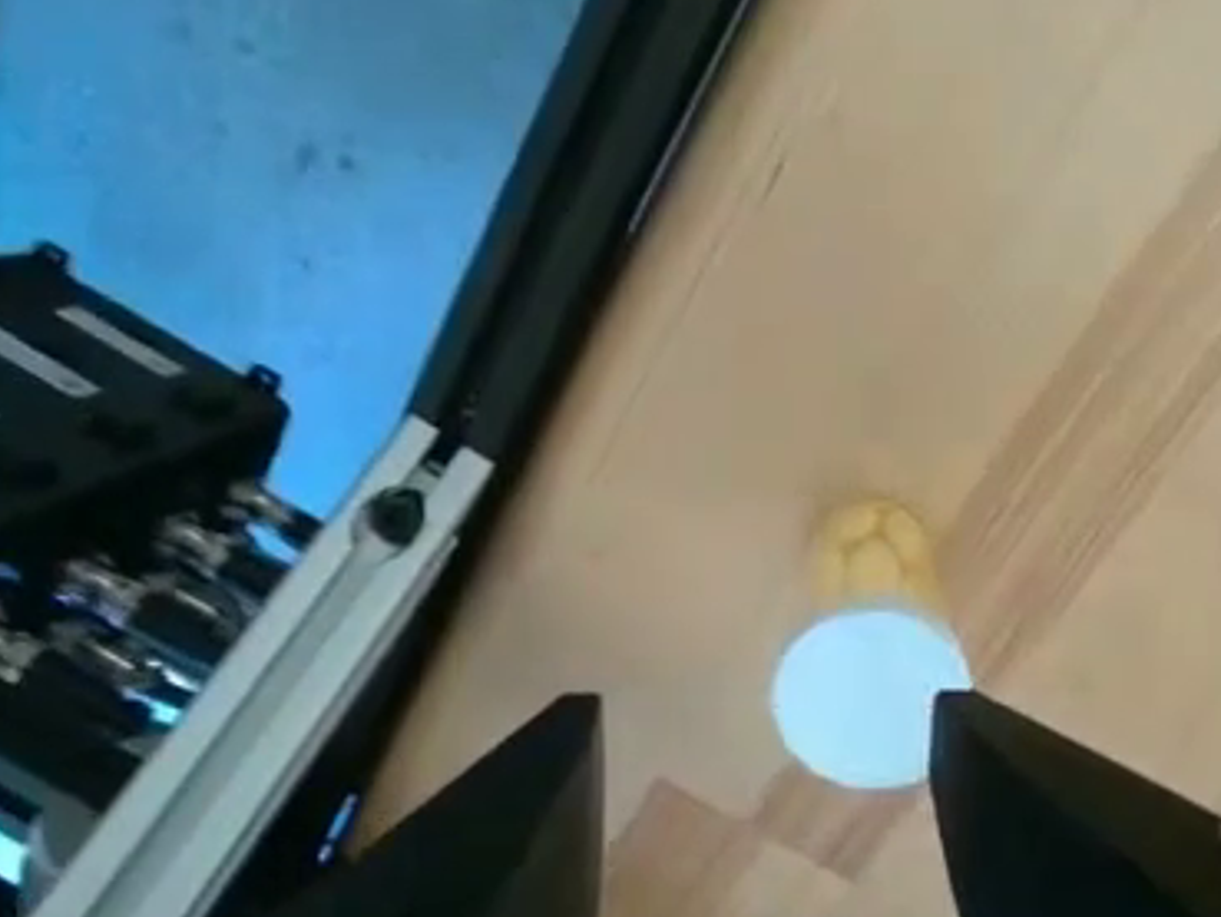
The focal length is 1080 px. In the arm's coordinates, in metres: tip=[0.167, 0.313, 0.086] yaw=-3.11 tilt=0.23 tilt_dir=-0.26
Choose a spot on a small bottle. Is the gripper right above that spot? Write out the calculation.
Small bottle: pixel (868, 683)
Where the gripper would land: (814, 632)
Gap right in the image ≈ 0.008 m
Gap up in the image ≈ -0.006 m
Image right, in the arm's axes = (cos(yaw), sin(yaw)) = (cos(-3.11), sin(-3.11)) = (-1.000, -0.032)
Image up, in the arm's axes = (-sin(yaw), cos(yaw)) = (0.032, -1.000)
Move = gap right · image right + gap up · image up = 0.008 · (-1.000, -0.032) + (-0.006) · (0.032, -1.000) = (-0.008, 0.006) m
New position = tip + move = (0.167, 0.313) + (-0.008, 0.006) = (0.159, 0.319) m
Distance to move = √((-0.008)² + 0.006²) = 0.010 m
Lined up (within 0.02 m)? 0.010 < 0.02, so yes
